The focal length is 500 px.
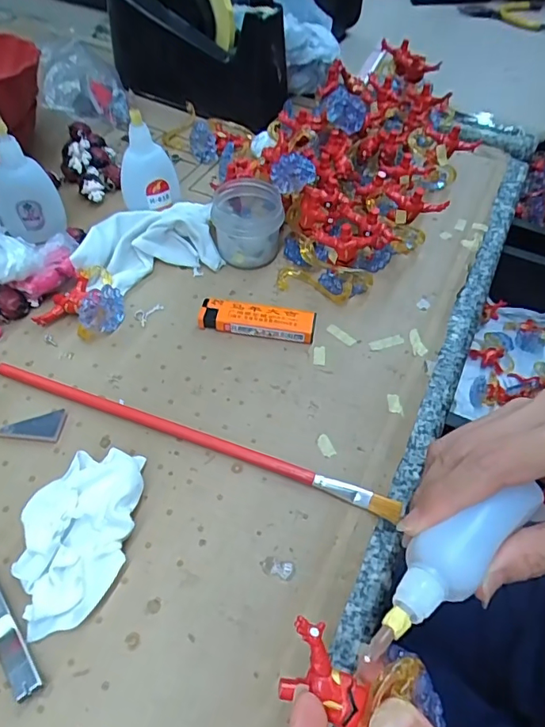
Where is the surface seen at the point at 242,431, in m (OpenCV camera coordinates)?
(-0.018, 0.041, 0.308)

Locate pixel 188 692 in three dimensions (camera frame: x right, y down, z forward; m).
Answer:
(-0.038, 0.149, 0.228)

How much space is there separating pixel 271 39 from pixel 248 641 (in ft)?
1.661

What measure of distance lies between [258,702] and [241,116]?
1.898 feet

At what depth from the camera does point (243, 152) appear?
0.491 m

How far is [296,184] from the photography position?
0.378 meters

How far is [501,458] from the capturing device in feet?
0.659

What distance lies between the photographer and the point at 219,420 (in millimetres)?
311

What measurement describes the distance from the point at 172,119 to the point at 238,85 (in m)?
0.082

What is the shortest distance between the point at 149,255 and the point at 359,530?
0.257 m

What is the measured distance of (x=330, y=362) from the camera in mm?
340

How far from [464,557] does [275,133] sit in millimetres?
416

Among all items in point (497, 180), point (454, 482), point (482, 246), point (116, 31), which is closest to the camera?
point (454, 482)

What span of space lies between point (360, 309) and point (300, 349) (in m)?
0.062

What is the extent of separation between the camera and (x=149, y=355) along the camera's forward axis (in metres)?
0.341

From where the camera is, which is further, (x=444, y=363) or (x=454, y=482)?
(x=444, y=363)

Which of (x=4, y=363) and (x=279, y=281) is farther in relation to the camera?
(x=279, y=281)

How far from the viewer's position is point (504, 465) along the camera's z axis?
0.656 ft

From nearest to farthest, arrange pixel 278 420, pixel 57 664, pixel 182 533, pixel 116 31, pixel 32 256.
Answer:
pixel 57 664 → pixel 182 533 → pixel 278 420 → pixel 32 256 → pixel 116 31

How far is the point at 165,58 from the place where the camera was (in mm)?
571

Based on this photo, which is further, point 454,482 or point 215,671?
point 215,671

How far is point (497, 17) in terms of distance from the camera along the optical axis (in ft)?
2.447

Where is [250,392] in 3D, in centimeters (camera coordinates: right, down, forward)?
(-1.4, 1.9, 32.5)
